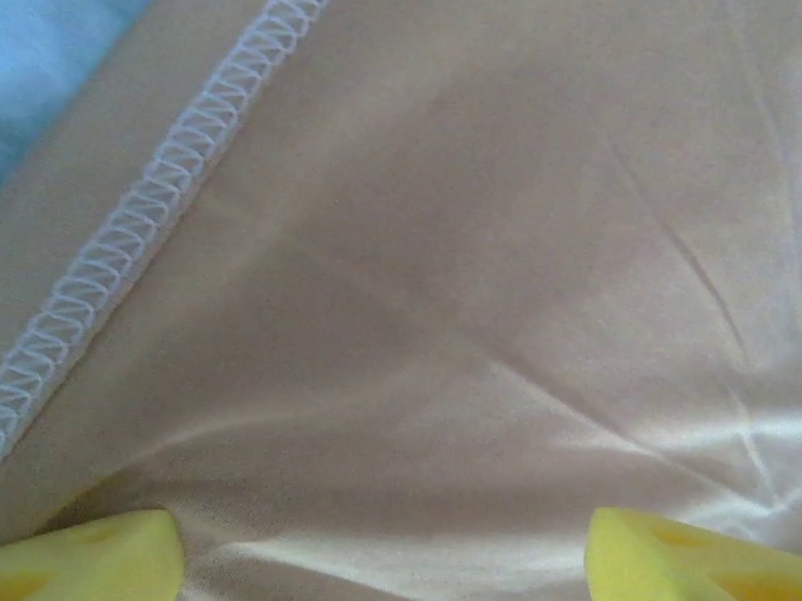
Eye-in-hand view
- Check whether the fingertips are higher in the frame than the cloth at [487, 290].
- No.
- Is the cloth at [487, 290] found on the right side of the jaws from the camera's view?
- Yes
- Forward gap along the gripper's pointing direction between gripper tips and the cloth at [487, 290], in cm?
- 3.5 centimeters from the fingertips.
